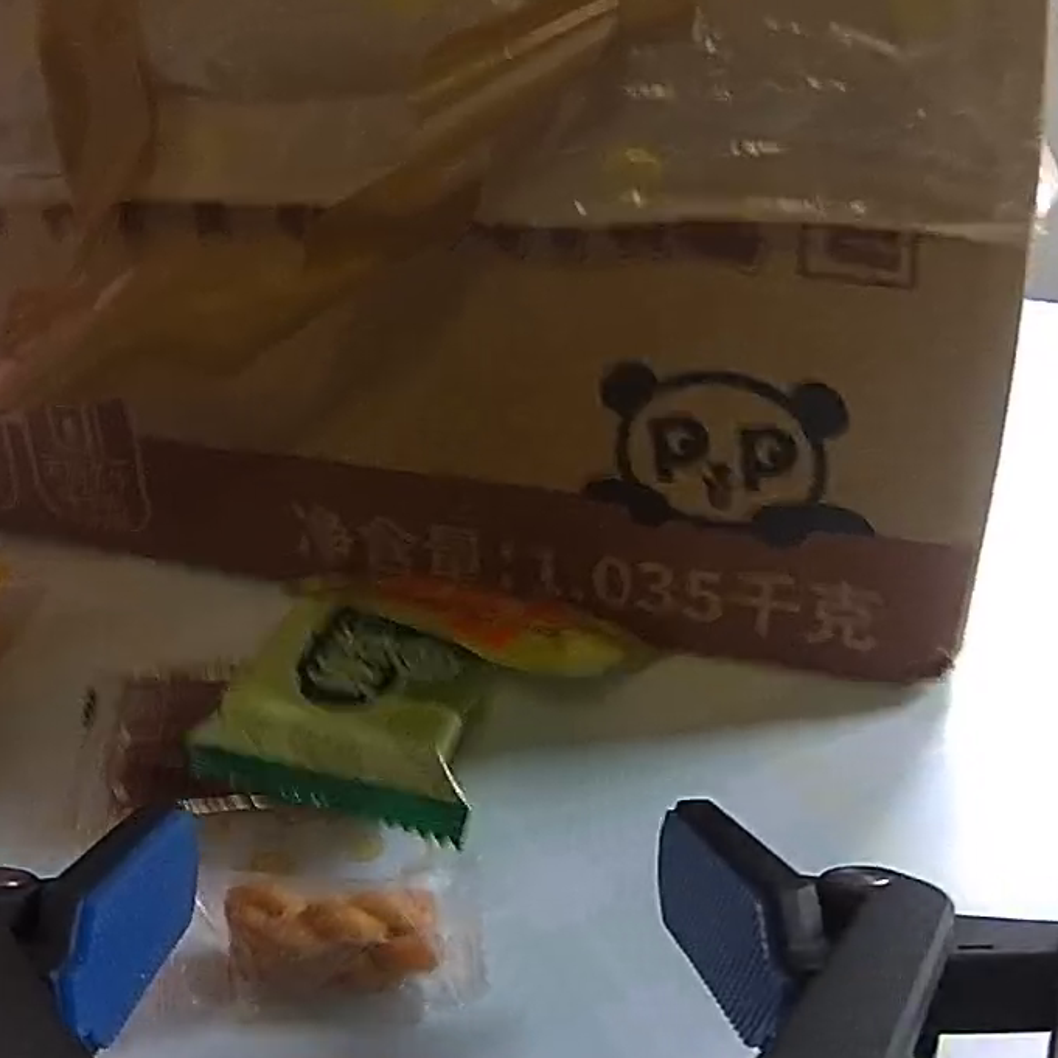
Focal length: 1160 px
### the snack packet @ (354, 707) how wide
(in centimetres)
4.3 cm

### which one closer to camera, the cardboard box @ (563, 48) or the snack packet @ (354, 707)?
the cardboard box

